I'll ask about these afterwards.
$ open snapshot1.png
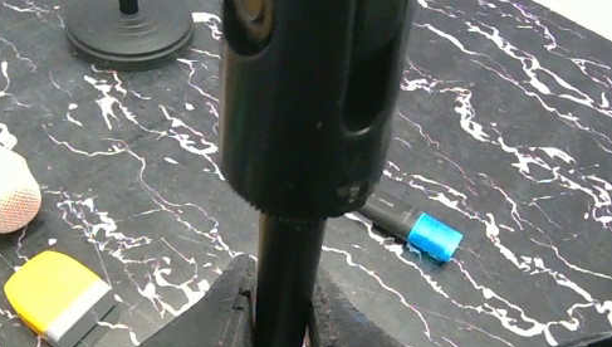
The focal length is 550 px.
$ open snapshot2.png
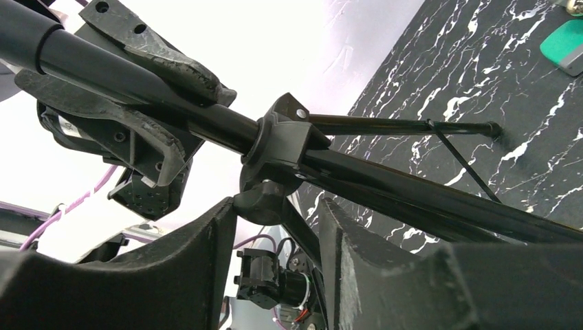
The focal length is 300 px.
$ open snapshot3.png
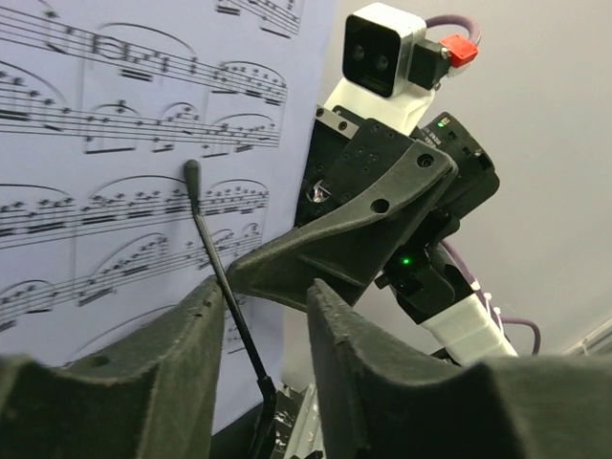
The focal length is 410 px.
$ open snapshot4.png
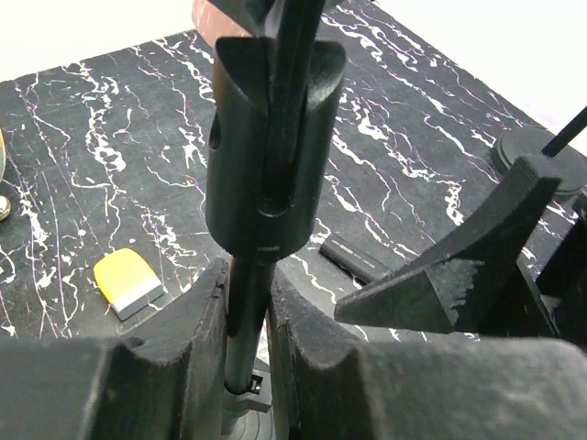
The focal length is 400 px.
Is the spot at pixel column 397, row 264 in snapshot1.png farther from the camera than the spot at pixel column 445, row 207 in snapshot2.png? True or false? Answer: true
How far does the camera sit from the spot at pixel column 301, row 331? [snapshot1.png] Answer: 108 millimeters
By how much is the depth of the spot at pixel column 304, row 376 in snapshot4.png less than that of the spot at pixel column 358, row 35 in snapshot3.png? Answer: 182 millimeters
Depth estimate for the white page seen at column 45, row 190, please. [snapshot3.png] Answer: 99 millimeters
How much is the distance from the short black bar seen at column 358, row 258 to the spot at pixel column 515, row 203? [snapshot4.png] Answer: 219 millimeters
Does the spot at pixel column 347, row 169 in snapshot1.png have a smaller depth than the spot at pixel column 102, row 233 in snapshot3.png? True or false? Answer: true
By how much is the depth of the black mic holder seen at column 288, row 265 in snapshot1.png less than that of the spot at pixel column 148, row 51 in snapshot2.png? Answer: 51 millimeters
